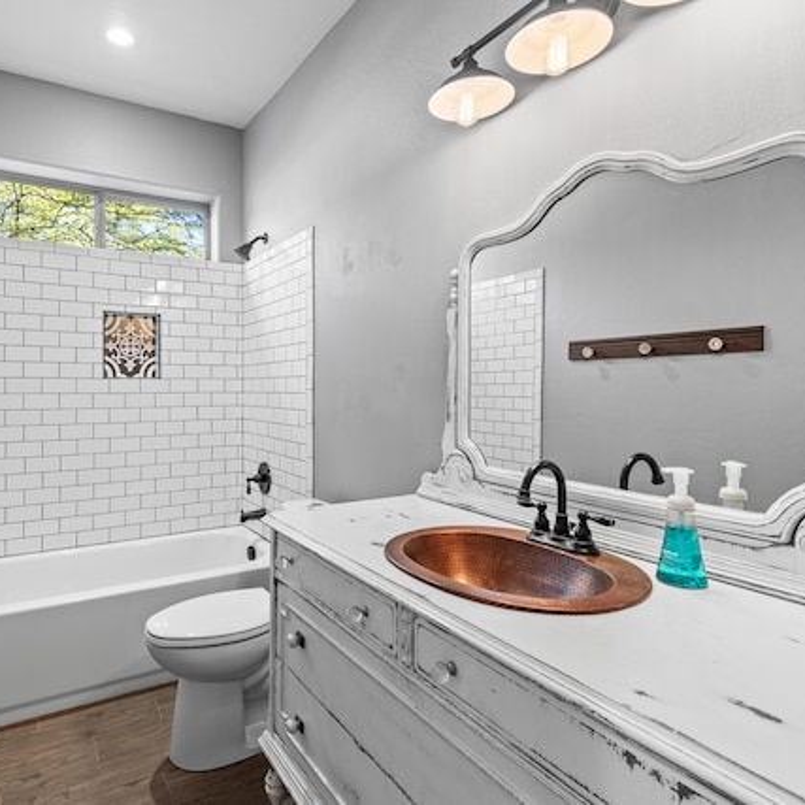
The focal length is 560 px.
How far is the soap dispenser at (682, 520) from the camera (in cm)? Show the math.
Endpoints: (682, 467), (682, 589)
Physical span ≈ 22.7 cm
Apparent span = 589 − 467 = 122 px
Distance = focal length × physical span / apparent span = 560 × 22.7 / 122 = 104.2 cm
